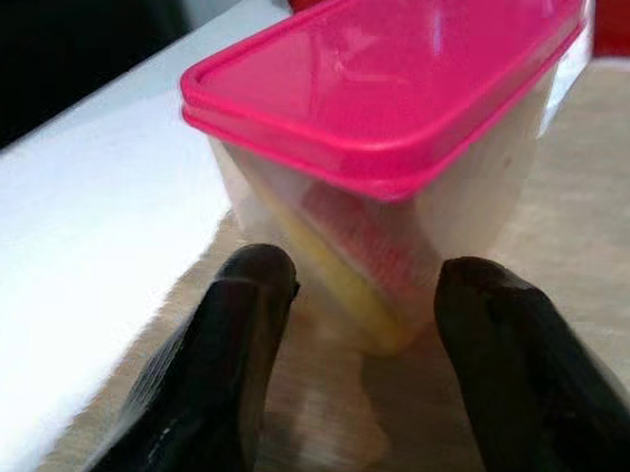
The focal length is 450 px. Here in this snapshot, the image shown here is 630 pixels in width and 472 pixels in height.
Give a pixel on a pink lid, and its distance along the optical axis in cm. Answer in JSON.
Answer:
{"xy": [393, 132], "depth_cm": 7.7}

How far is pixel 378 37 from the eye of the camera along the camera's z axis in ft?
0.40

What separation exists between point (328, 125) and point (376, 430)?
6.7 cm

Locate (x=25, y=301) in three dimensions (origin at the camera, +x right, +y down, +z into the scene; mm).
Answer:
(-95, 21, 151)

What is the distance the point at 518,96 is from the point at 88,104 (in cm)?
24.8

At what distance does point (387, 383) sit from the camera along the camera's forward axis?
108 mm

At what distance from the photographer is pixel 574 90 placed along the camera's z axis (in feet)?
0.64

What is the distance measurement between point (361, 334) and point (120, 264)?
0.09 m

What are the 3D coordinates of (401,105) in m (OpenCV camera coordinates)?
(0.017, -0.025, 0.087)

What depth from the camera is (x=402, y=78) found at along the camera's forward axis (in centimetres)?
9.9

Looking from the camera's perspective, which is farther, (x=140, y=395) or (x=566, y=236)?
(x=566, y=236)

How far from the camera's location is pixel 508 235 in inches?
5.47

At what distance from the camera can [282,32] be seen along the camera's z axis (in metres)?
0.12

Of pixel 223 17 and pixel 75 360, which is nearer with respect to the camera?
pixel 75 360

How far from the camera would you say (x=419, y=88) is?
3.69 inches

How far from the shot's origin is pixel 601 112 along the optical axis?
0.600 feet

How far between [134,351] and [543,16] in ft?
0.47

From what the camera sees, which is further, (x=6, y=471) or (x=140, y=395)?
(x=6, y=471)
